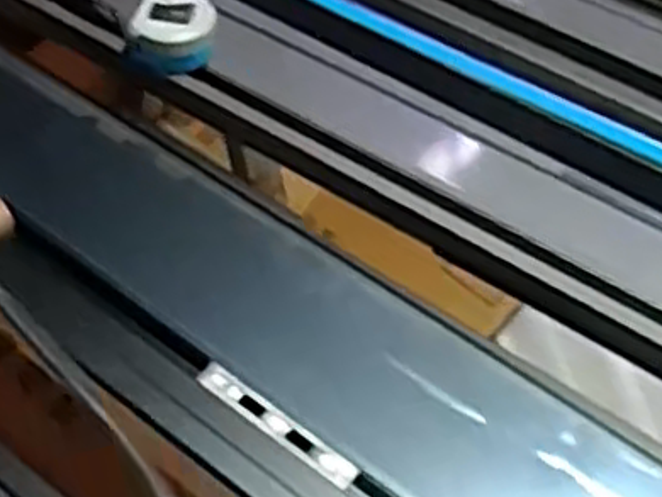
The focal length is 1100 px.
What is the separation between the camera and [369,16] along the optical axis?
2.966 feet

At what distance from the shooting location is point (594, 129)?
0.858 metres

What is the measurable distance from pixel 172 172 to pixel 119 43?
146 mm

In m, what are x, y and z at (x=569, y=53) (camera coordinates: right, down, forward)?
(0.193, -0.160, 0.905)

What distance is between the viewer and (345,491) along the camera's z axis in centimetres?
63.9

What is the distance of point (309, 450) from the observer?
659mm

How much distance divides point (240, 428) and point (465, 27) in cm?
41.4

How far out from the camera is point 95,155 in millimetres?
784

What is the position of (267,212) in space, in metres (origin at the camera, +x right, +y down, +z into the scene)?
(-0.044, -0.025, 0.757)

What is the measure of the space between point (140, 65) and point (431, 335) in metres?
0.320

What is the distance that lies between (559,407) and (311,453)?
0.157 meters

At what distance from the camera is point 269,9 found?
35.87 inches

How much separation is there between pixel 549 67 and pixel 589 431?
1.078 ft

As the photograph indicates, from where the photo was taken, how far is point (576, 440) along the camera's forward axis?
689 mm

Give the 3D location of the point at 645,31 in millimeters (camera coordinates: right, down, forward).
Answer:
(268, -187, 955)

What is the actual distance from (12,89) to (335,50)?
0.855ft

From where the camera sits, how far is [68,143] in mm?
788

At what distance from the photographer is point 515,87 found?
871 mm
